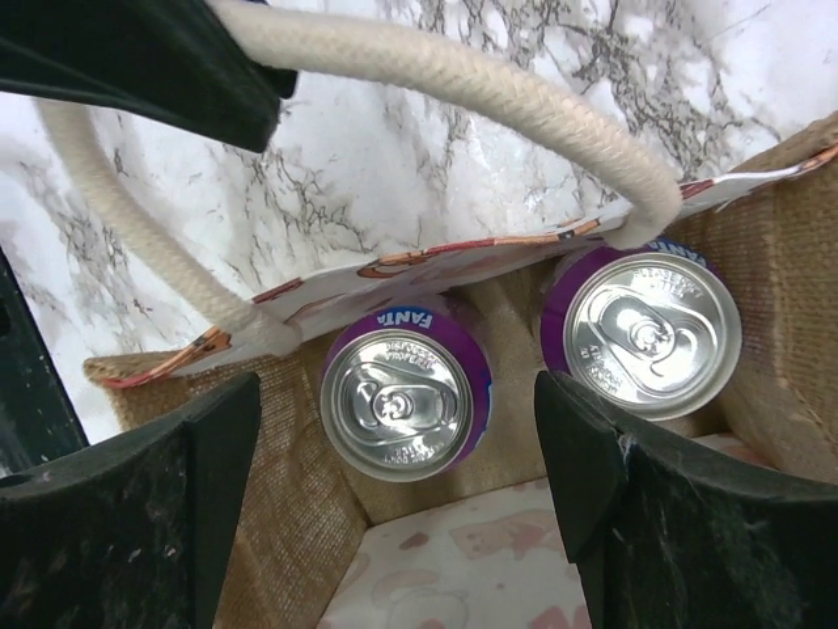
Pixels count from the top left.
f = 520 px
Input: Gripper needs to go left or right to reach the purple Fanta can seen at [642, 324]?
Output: Right
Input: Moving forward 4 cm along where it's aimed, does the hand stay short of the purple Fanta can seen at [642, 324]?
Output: No
